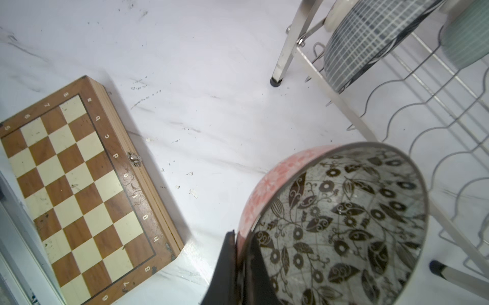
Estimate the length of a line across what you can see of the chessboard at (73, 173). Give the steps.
True span ≈ 23.7 cm
Endpoints: (37, 102), (132, 288)
Span in the image = √((132 − 37)² + (288 − 102)²) = 209 px
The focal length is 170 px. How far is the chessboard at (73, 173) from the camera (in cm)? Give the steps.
Depth = focal length × true span / span in the image = 170 × 23.7 / 209 = 19.3 cm
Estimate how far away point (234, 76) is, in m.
0.251
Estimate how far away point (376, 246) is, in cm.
11.7
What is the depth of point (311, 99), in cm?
24.8
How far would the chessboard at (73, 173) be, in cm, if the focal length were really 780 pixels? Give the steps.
Depth = focal length × true span / span in the image = 780 × 23.7 / 209 = 88.4 cm
